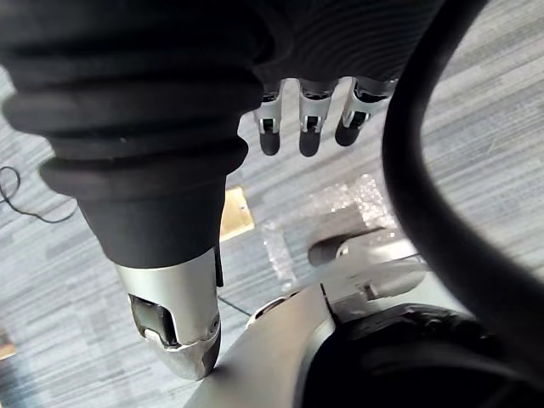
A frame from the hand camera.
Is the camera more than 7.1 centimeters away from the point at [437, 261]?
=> no
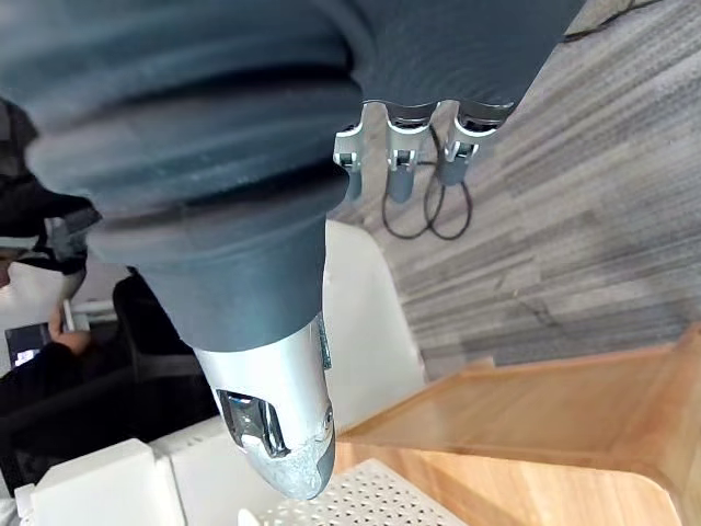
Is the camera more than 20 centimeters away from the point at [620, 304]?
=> yes
